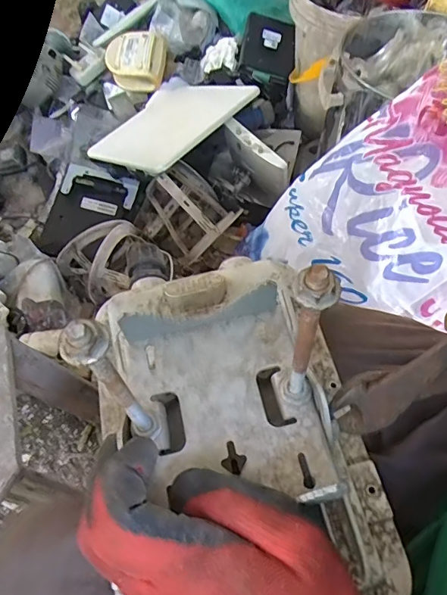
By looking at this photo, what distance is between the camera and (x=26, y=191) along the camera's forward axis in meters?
1.102

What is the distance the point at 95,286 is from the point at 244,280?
554mm

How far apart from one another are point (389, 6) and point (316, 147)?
0.283 metres

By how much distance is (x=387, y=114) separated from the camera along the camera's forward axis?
20.95 inches

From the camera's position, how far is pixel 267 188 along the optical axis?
98.1cm

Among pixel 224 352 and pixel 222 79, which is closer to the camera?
pixel 224 352

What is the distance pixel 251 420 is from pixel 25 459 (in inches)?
26.90

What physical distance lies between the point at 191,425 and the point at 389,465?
0.479 feet

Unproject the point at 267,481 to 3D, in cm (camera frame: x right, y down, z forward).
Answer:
(2.3, 9.6, 22.8)

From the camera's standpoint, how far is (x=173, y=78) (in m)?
1.079

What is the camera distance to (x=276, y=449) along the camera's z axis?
0.236 metres

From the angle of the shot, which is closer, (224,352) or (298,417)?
(298,417)

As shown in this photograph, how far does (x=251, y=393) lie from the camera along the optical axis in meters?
0.253

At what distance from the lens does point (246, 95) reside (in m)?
0.901

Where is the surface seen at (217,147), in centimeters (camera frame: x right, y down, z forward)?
(-1.4, -36.8, 107.8)

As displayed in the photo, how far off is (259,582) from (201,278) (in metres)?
0.213

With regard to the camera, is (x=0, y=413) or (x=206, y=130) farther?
(x=206, y=130)

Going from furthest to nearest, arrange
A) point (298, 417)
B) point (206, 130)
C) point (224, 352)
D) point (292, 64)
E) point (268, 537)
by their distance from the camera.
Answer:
point (292, 64) > point (206, 130) > point (224, 352) > point (298, 417) > point (268, 537)

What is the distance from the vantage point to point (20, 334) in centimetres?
83.5

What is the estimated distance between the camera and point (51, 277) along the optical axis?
884mm

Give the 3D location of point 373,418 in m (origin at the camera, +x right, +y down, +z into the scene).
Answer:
(0.084, 0.068, 0.245)

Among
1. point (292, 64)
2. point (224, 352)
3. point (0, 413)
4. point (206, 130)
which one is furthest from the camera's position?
point (292, 64)

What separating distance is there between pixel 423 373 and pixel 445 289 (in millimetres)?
400
